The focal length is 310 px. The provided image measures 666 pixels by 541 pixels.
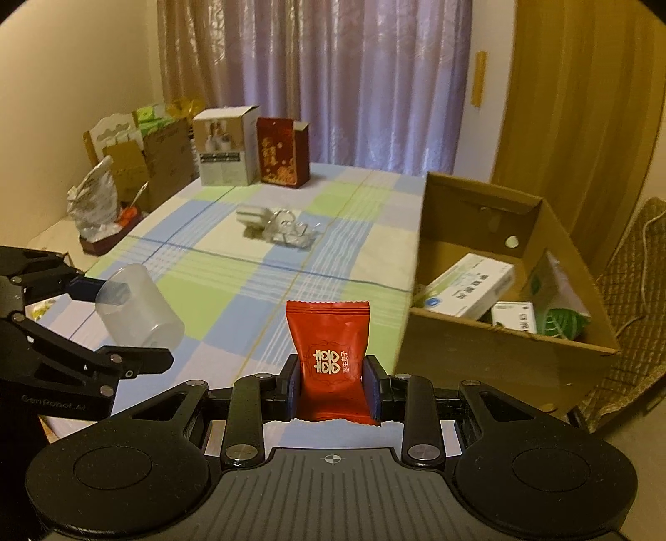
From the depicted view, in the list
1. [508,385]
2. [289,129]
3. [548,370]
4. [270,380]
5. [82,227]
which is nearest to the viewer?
[270,380]

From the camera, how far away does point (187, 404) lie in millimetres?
75

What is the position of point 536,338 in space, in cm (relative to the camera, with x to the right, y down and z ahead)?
(15.8, 3.8, 20.2)

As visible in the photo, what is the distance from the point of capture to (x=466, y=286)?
32.5cm

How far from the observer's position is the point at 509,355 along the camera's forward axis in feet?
0.72

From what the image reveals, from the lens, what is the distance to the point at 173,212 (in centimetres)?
61.2

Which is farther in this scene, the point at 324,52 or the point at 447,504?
the point at 324,52

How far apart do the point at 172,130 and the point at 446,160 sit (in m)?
1.35

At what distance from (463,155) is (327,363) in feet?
4.25

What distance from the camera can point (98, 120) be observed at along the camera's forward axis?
121.3cm

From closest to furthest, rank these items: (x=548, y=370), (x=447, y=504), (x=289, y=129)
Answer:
(x=447, y=504)
(x=548, y=370)
(x=289, y=129)

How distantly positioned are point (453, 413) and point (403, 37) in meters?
1.59

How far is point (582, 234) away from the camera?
27.05 inches

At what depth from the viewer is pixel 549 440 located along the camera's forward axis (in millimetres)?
53

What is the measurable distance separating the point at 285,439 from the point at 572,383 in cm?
28.2

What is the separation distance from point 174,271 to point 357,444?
0.39 metres

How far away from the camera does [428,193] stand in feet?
1.56

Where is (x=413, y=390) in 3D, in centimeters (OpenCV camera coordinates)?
(2.4, 3.0, 8.7)

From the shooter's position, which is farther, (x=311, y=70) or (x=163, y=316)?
(x=311, y=70)

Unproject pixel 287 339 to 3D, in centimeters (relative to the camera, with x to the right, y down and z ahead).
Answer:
(-5.4, 6.1, 36.8)

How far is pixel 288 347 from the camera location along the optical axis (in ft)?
1.18

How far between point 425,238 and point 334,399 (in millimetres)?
455

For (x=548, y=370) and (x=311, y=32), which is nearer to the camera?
(x=548, y=370)
